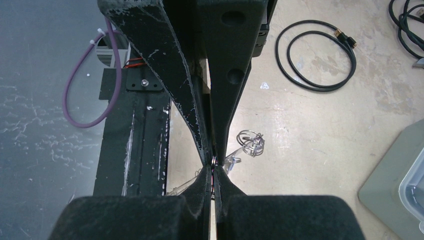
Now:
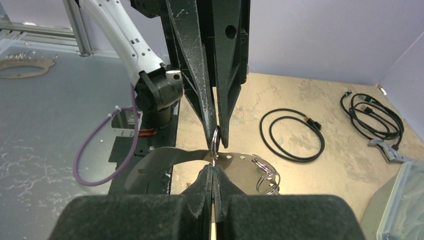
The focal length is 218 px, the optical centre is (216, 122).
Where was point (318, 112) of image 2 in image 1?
[354, 22]
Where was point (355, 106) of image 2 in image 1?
[409, 12]
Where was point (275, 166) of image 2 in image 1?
[290, 97]
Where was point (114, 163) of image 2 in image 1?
[106, 101]
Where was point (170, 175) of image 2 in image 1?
[168, 112]
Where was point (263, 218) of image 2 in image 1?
on the gripper
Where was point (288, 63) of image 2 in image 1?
out of view
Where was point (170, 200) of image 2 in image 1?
on the gripper
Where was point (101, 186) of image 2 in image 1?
[95, 127]
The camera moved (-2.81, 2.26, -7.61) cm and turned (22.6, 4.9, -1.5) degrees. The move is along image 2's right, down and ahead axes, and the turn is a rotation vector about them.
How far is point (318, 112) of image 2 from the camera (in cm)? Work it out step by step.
In image 1: (354, 22)
Lens distortion: small
With the camera's turn undone = (354, 22) rotated by (-22.6, -4.9, 1.5) degrees = (320, 119)
Shift in y = 119 - 112 = 7 px, too small to triangulate
Depth ~ 64.3 cm
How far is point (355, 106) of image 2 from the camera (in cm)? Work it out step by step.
In image 1: (409, 12)
Lens distortion: small
With the camera's turn undone = (409, 12) rotated by (-22.6, -4.9, 1.5) degrees = (363, 114)
Shift in x = 363 - 355 = 8 px, too small to triangulate
Depth ~ 68.6 cm
